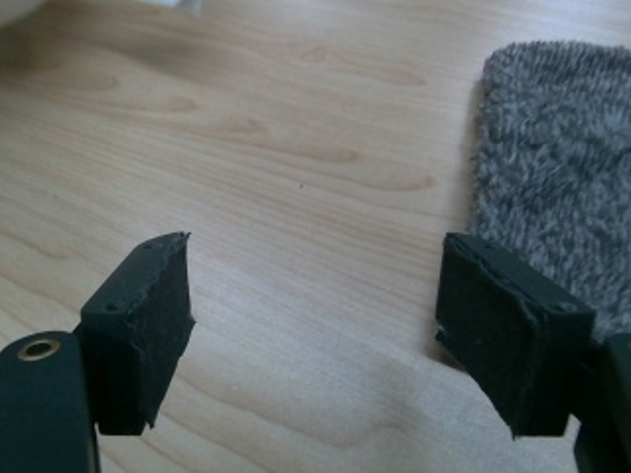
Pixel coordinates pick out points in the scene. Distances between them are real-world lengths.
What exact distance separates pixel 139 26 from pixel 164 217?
5.65 inches

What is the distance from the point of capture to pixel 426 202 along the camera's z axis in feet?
0.577

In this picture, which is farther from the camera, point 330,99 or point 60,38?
point 60,38

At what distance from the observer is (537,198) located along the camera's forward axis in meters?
0.153

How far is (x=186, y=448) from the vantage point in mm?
128

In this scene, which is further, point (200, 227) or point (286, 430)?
point (200, 227)

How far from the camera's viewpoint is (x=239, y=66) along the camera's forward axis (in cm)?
22.3

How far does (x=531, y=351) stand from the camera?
68mm

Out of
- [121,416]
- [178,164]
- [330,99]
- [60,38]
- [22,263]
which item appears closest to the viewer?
[121,416]

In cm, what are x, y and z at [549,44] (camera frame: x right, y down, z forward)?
(10.1, -8.4, 19.4)

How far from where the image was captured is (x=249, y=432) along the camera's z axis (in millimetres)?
131

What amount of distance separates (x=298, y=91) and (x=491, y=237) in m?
0.118

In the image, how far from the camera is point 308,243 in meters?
0.166

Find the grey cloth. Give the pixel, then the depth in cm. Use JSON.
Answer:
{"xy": [590, 168], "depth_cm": 16.0}

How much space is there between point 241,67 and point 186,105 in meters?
0.037

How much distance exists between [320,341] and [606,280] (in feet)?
0.292

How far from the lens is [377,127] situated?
198 mm

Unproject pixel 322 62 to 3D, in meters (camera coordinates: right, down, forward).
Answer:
(0.003, -0.091, 0.223)
